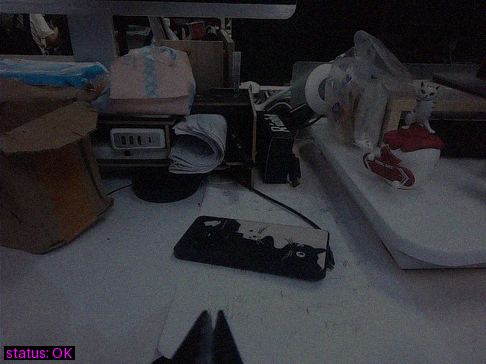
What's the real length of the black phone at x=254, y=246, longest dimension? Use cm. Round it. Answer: close to 17 centimetres
